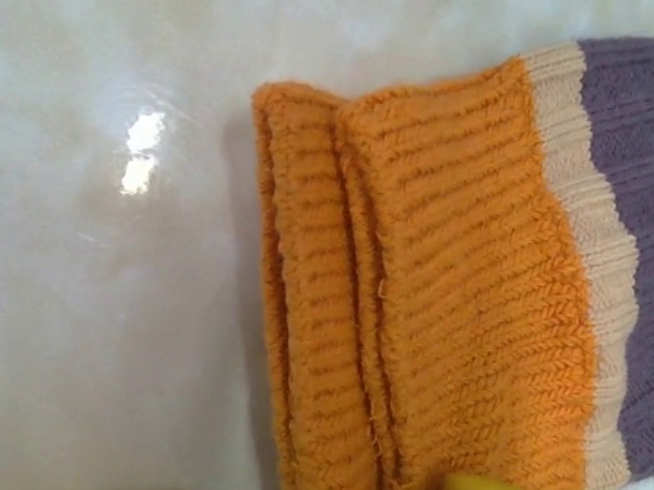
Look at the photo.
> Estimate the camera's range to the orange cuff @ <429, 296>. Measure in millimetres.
around 86 mm
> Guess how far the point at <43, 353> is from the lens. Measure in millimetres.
around 77 mm
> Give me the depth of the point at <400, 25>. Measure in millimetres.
around 99 mm
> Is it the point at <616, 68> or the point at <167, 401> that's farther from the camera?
the point at <616, 68>
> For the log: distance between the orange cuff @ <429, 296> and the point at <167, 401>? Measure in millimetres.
around 42 mm
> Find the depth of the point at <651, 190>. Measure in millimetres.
around 111 mm
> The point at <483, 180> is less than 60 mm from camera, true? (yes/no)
no
